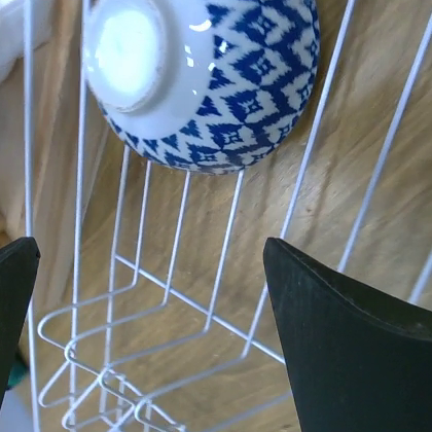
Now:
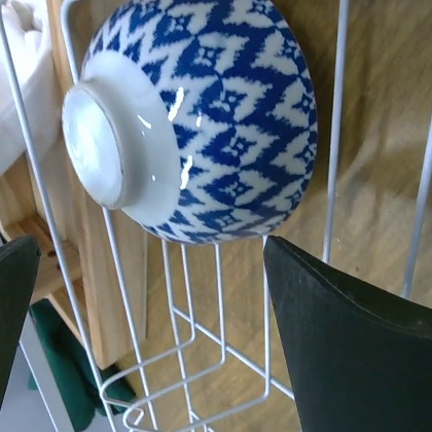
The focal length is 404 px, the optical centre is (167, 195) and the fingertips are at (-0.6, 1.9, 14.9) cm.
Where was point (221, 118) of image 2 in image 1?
[255, 38]
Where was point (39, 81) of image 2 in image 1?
out of view
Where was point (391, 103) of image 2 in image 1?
[367, 66]
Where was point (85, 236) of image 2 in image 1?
[41, 170]
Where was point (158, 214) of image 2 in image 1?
[173, 122]
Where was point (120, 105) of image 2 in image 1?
[169, 10]
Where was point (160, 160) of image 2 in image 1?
[196, 67]
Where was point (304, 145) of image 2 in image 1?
[305, 84]
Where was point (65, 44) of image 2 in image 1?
out of view
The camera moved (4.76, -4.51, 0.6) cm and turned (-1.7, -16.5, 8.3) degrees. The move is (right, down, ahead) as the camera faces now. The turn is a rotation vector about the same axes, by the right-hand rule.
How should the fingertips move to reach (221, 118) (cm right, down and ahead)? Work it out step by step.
In image 1: (255, 38)
Lens distortion: small
With the camera's turn undone = (255, 38) rotated by (1.7, 16.5, -8.3) degrees = (362, -15)
Parallax in x = 362 - 221 = 141 px
Pixels from centre = 362 - 167 = 195 px
Depth = (focal length * move right - pixels from centre * move ahead) / parallax = (404 * 4.76 - 195 * 0.6) / 141 = (1923.04 - 117) / 141 = 1806.04 / 141 = 12.8 cm
Right of the camera = (x - centre x) * depth / focal length = (221 - 167) * 12.8 / 404 = 1.7 cm
Down from the camera = (y - centre y) * depth / focal length = (118 - 195) * 12.8 / 404 = -2.4 cm
Offset = (right, down, depth) - fingertips = (1.7, -2.4, 12.8) - (-0.6, 1.9, 14.9) = (2.3, -4.3, -2.1) cm
Would the fingertips close on that exact spot? no
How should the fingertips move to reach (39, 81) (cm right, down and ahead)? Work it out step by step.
In image 1: out of view, so can't triangulate
Depth ~ 19.9 cm
Right of the camera = (x - centre x) * depth / focal length = (39 - 167) * 19.9 / 404 = -6.3 cm
Down from the camera = (y - centre y) * depth / focal length = (81 - 195) * 19.9 / 404 = -5.6 cm
Offset = (right, down, depth) - fingertips = (-6.3, -5.6, 19.9) - (-0.6, 1.9, 14.9) = (-5.7, -7.5, 5.0) cm
Would the fingertips close on that exact spot? no
